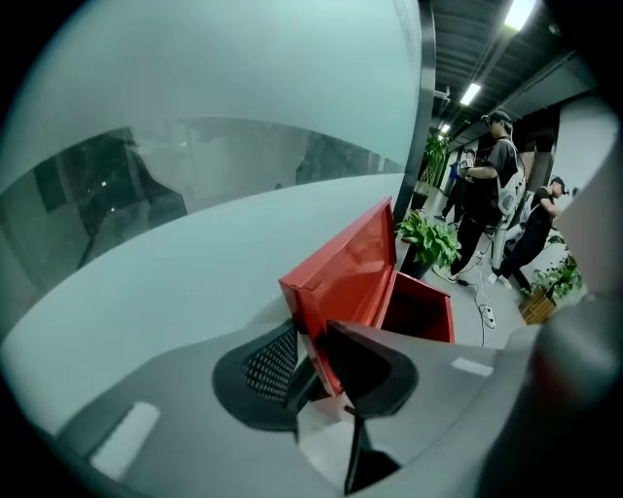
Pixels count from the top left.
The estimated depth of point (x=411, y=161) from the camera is 924 mm.
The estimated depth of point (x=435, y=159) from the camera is 2184 mm.
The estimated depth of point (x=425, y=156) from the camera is 2305 mm.
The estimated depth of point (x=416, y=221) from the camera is 977 mm.
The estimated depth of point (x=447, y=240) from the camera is 824 mm.
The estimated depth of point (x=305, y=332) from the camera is 96 mm.
